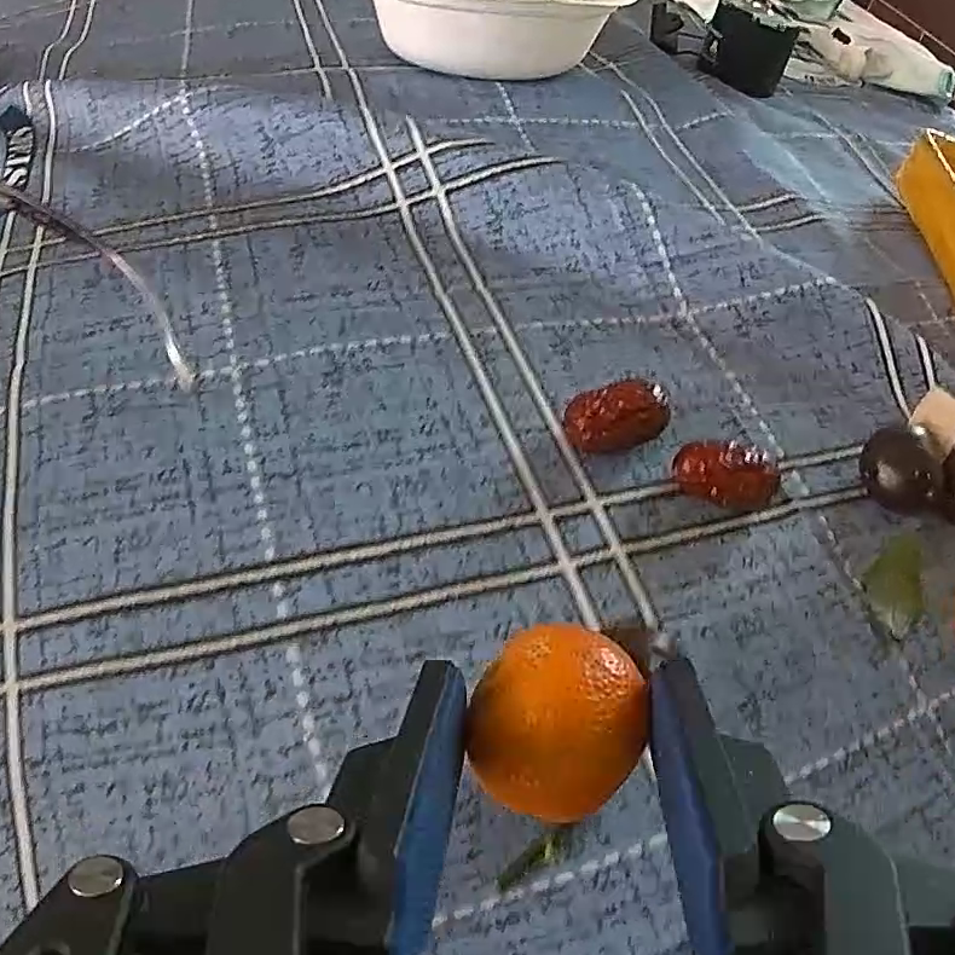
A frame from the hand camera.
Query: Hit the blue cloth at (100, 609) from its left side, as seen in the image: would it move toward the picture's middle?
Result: yes
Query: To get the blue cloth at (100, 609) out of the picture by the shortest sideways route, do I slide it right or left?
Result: left
